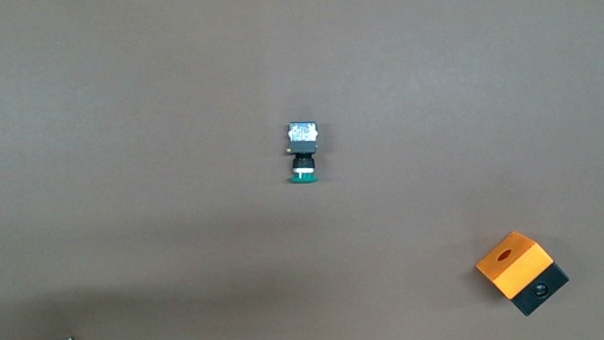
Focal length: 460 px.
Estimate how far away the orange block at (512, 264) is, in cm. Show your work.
Real span ≈ 7.0 cm
Opposite edges: (494, 282), (537, 242)
Span in pixels = √((537 - 494)² + (282 - 242)²) = 59 px
Depth = focal length × real span / span in pixels = 460 × 7.0 / 59 = 54.6 cm
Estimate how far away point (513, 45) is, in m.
0.593
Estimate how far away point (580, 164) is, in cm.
61.5
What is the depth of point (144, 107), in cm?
61.4
